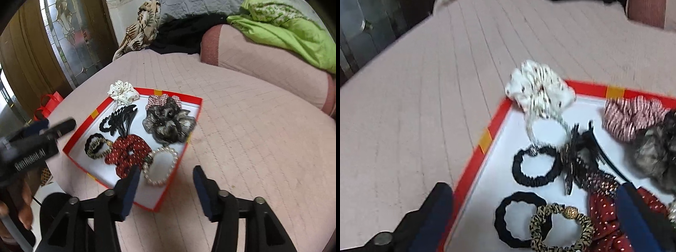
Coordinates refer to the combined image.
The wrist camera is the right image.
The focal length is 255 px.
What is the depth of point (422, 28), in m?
0.621
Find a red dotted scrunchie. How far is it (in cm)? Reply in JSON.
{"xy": [609, 228], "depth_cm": 19.5}
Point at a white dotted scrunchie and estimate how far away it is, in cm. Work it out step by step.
Pixel: (539, 87)
Edges: (522, 110), (568, 86)
Size in the image = √((568 - 522)² + (110 - 86)²) = 52 px
Real size ≈ 6.9 cm
Distance = focal length · real size / size in the image = 255 · 6.9 / 52 = 33.8 cm
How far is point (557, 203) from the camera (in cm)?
22.9
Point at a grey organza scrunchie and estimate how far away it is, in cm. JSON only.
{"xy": [674, 151], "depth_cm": 22.7}
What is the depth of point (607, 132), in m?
0.311
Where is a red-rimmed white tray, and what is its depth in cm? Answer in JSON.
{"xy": [472, 168], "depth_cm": 26.0}
